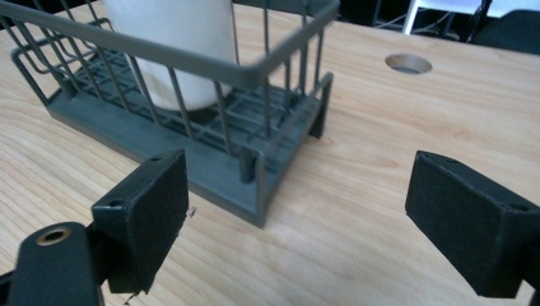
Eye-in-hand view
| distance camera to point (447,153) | 20.9 cm |
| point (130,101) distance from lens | 22.3 cm |
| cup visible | Yes |
